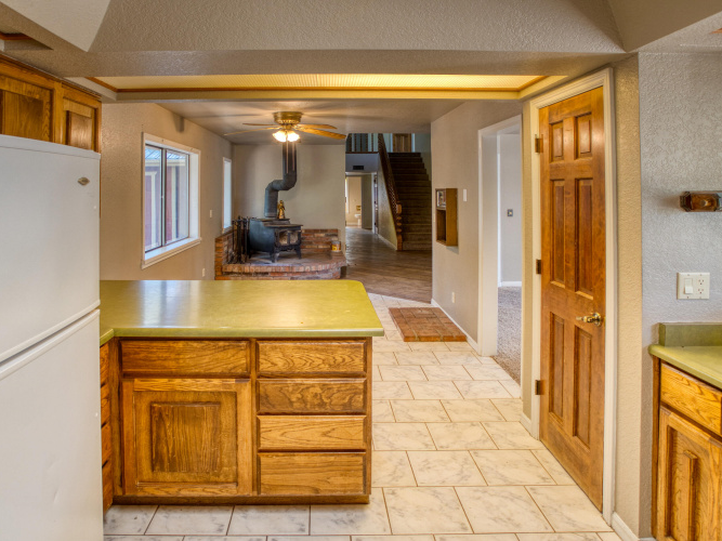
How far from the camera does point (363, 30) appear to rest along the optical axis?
6.85 ft

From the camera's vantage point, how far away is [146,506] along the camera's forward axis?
257cm

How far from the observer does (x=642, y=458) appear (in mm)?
2374

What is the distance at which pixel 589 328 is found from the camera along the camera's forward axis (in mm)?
2705

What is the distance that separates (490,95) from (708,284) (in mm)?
1521

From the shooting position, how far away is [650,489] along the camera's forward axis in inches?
92.4

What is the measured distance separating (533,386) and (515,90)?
1658 millimetres

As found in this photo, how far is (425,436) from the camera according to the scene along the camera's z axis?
340cm

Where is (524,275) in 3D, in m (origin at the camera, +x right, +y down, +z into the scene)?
(0.96, 0.03, 3.54)

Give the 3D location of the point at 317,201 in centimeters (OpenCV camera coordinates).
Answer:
(-70, -111, 959)

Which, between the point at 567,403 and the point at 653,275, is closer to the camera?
the point at 653,275

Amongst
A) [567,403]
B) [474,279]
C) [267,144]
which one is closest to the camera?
[567,403]

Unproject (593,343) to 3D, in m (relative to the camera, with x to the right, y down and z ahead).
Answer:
(1.03, 0.32, 2.68)

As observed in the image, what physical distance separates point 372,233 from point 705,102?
16183mm

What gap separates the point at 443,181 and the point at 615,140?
389 cm

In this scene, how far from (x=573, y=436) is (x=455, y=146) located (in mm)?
3463

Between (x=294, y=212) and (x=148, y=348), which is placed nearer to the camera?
(x=148, y=348)

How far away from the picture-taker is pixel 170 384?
2469 millimetres

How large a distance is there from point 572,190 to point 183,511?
2.27 meters

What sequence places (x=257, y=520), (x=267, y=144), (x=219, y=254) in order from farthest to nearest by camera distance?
(x=267, y=144), (x=219, y=254), (x=257, y=520)

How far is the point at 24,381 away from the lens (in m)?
1.31

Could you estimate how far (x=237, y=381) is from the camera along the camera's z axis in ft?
8.12
